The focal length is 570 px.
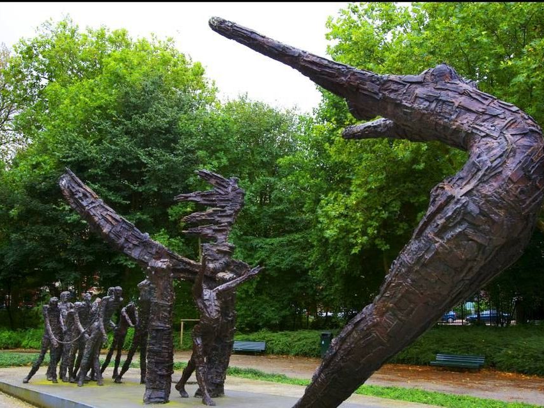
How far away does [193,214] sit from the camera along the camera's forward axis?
924 cm

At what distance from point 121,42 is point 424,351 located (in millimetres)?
22362

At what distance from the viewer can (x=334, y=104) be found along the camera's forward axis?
1893cm

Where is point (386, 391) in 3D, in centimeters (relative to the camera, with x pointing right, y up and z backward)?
(216, -353, -1076)

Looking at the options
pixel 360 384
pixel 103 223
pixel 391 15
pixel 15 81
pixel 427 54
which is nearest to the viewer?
pixel 360 384

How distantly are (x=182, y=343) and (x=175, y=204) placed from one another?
17.2 feet

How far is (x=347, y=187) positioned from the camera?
59.7ft

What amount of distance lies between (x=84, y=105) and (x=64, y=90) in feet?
9.79

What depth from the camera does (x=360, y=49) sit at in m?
15.8

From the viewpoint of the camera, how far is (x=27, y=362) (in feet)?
51.3

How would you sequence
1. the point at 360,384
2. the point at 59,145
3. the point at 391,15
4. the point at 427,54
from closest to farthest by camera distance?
1. the point at 360,384
2. the point at 427,54
3. the point at 391,15
4. the point at 59,145

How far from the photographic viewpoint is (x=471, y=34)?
12550 mm

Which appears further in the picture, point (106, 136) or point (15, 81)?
point (15, 81)

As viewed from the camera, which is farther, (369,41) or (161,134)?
(161,134)

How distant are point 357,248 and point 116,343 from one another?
725cm

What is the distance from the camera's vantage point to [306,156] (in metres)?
21.4

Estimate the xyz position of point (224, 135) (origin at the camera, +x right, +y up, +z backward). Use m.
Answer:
(-1.87, 2.69, -22.58)

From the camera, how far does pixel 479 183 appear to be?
2911 mm

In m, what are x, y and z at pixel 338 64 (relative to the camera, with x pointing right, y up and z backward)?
(0.41, 0.86, -3.51)

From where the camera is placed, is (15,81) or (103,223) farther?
(15,81)

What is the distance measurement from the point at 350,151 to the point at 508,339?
21.4 feet

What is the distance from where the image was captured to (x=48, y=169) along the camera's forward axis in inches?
835

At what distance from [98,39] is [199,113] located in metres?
10.3
